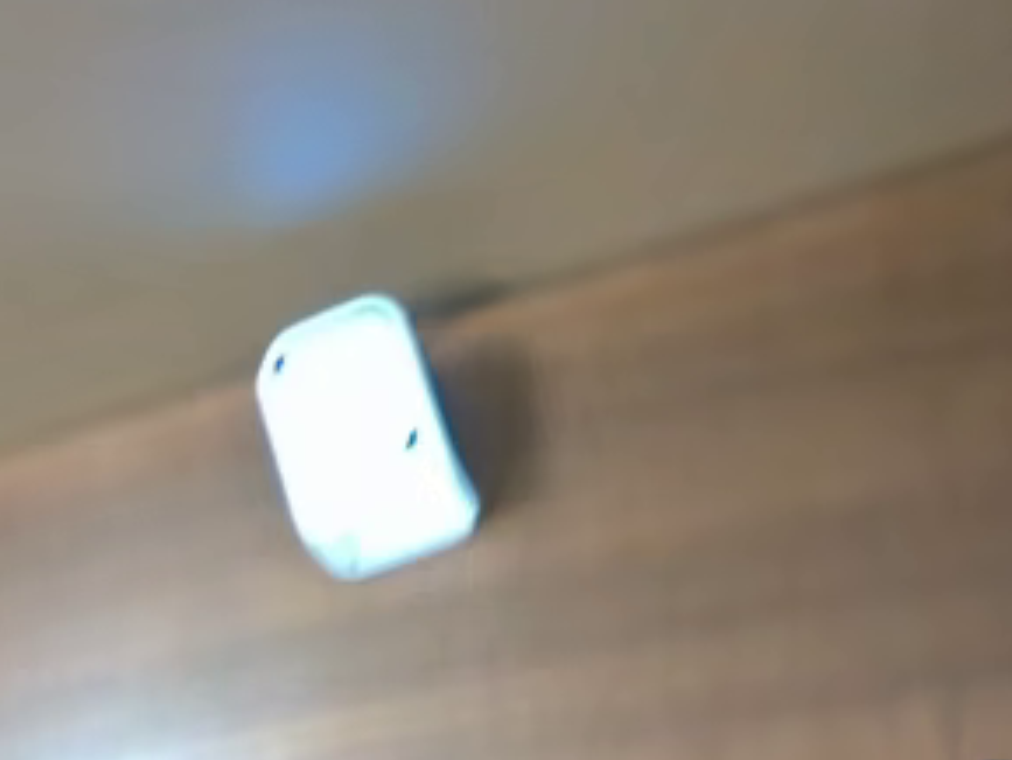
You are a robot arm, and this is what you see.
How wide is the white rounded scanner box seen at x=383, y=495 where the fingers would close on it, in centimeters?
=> 9.8 centimeters or so.
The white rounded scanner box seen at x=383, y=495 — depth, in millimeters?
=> Looks like 613 millimeters.
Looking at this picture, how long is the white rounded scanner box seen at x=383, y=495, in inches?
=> 5.9 inches end to end.
